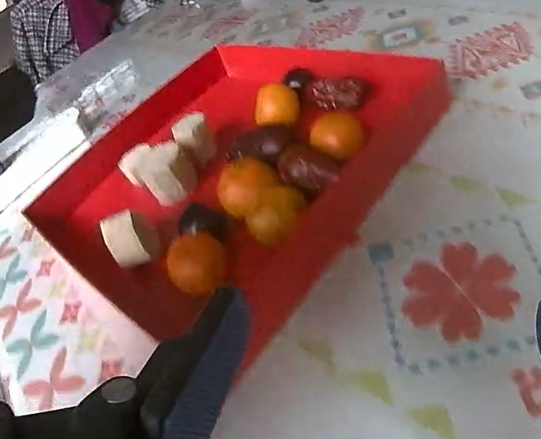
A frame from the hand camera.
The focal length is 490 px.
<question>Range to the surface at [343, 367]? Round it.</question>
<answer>Close to 8in.</answer>
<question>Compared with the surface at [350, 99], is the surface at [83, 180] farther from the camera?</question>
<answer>Yes</answer>
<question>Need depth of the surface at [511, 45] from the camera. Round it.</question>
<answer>13in.</answer>
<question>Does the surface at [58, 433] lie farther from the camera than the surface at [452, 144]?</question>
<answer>No</answer>
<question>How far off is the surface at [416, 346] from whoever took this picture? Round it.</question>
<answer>It's roughly 8in from the lens.</answer>
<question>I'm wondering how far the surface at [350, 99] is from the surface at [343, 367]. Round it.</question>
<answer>Around 7in, point to point.</answer>
